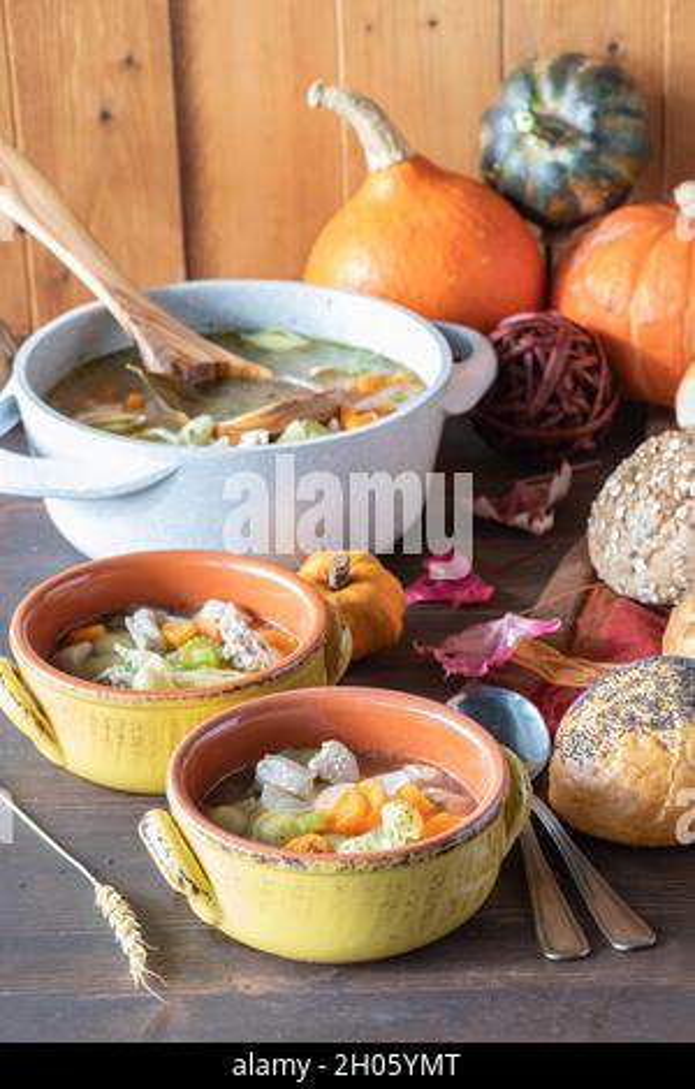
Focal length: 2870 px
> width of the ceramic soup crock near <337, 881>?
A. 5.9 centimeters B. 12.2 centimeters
B.
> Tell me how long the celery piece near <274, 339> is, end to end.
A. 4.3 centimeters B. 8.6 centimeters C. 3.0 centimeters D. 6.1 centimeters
A.
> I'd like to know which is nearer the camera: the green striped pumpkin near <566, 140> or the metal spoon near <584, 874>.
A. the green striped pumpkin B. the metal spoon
B.
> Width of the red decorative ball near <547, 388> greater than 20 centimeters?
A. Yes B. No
B.
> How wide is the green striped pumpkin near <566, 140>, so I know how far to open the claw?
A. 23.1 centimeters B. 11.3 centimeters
B.
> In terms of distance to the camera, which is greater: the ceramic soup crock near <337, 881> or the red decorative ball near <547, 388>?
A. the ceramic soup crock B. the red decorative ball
B.
